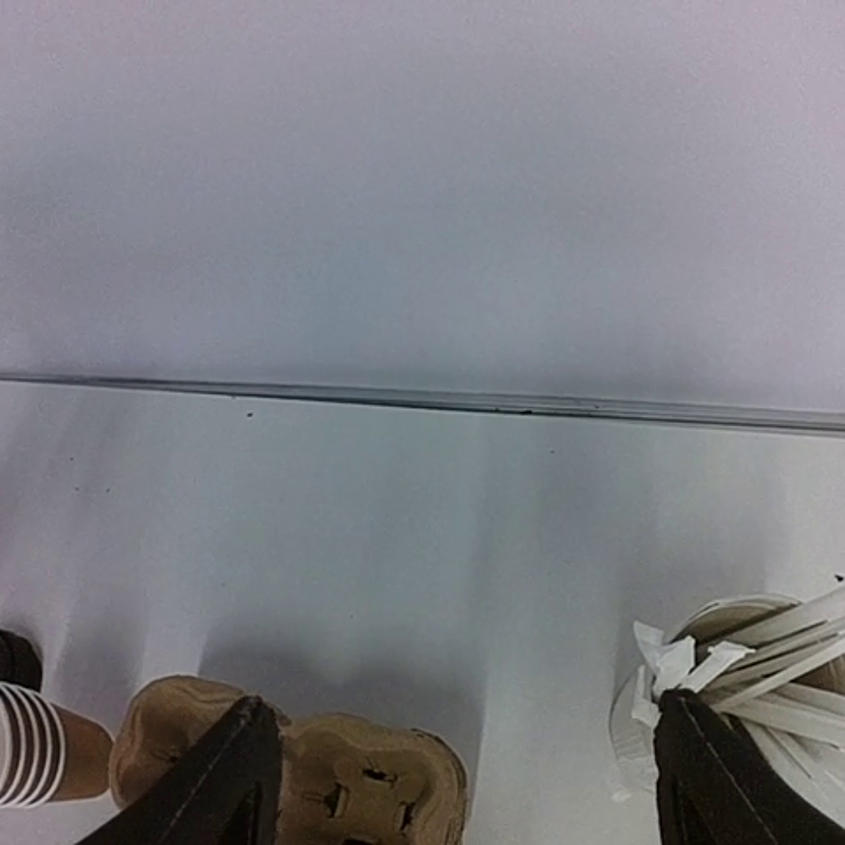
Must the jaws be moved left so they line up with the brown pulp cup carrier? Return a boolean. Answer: true
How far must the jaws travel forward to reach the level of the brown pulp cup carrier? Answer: 12.9 centimeters
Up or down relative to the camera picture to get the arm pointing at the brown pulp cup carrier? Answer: down
